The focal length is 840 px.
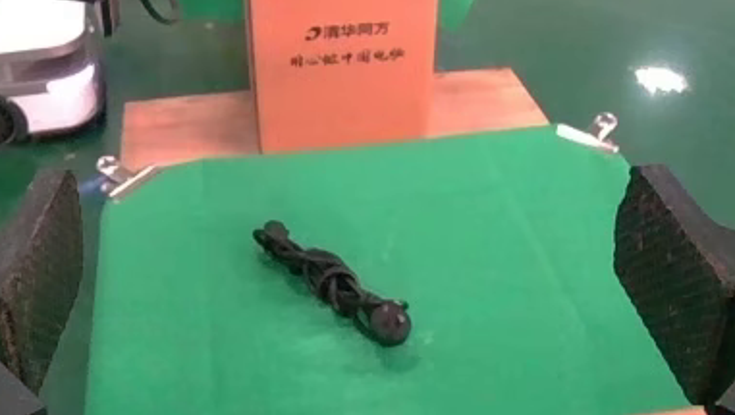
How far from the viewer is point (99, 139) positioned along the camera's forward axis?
70.32 inches

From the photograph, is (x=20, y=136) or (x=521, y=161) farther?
(x=20, y=136)

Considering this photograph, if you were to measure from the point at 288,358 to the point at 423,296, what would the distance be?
147 mm

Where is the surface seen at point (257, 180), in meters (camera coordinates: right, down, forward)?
(-0.126, -0.031, 0.949)

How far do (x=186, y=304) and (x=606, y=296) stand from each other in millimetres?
395

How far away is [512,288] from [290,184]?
27.6cm

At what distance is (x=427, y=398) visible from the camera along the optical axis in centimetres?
71.4

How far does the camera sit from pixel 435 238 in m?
0.875

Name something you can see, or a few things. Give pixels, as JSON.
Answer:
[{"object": "power cord", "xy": [332, 282]}]

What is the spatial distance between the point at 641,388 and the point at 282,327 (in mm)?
311

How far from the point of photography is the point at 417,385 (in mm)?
726

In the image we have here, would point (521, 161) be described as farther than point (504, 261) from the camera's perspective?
Yes

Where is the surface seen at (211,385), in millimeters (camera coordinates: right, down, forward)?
(-134, 150, 718)

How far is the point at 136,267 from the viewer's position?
2.729 feet

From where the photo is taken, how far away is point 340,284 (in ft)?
2.586

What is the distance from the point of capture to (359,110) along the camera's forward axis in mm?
1555

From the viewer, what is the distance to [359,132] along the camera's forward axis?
158.4cm
